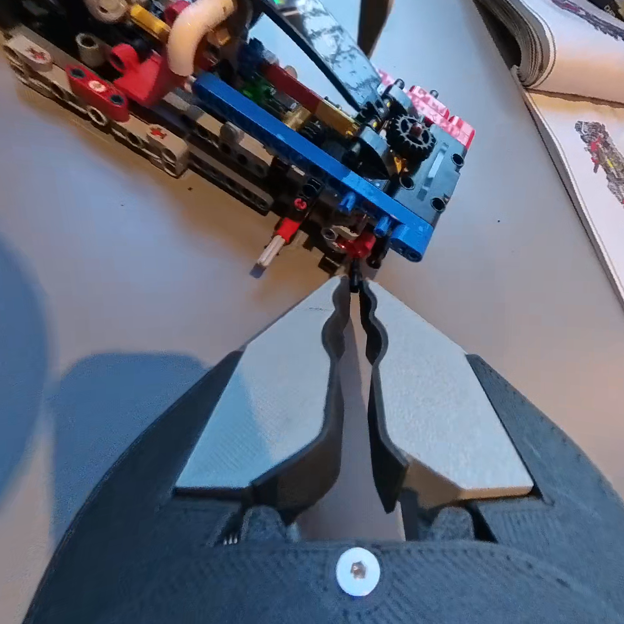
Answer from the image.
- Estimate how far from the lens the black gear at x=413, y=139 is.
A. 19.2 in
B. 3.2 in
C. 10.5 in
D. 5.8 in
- D
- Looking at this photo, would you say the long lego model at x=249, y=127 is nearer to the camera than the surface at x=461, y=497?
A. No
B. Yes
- A
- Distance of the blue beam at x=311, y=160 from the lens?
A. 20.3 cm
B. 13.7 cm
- B
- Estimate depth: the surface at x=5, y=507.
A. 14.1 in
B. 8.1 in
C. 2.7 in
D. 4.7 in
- D
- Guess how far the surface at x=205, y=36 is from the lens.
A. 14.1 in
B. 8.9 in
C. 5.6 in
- C
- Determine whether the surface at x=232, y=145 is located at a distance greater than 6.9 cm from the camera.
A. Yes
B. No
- A
